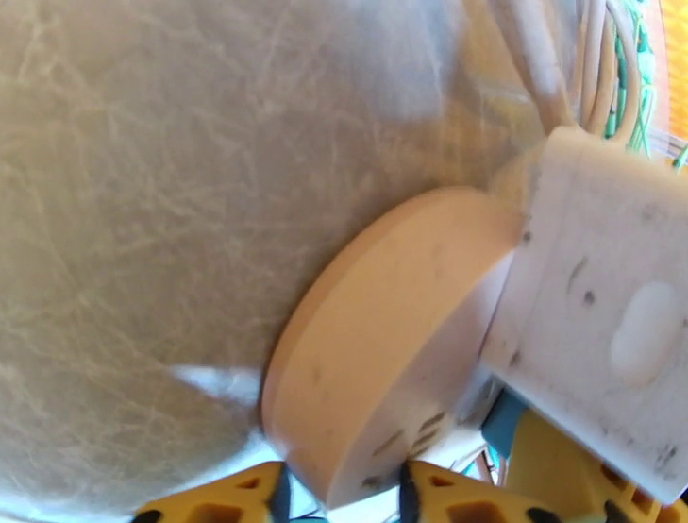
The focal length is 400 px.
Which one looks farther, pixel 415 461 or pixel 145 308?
pixel 415 461

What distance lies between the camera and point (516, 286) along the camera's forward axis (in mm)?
71

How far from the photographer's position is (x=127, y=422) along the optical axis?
0.215ft

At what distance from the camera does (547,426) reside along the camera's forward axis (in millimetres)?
85

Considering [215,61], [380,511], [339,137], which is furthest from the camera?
[380,511]

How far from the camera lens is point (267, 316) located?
0.079m

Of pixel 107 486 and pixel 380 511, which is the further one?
pixel 380 511

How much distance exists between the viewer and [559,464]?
74 millimetres

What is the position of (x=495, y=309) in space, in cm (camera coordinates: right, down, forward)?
(3.1, 1.0, 7.6)

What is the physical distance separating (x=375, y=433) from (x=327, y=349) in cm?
1.8

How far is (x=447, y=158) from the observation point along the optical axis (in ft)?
0.314

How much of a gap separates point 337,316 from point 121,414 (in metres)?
0.048

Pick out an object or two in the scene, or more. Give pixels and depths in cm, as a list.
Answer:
- round socket (380, 348): 6.8 cm

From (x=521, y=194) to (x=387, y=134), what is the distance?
0.246 ft

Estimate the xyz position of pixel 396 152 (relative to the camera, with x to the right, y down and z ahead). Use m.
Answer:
(0.011, -0.024, 0.084)

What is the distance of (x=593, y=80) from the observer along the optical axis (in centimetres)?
13.9

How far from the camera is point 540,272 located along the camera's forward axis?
0.217 feet

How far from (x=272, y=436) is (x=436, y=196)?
0.066 meters
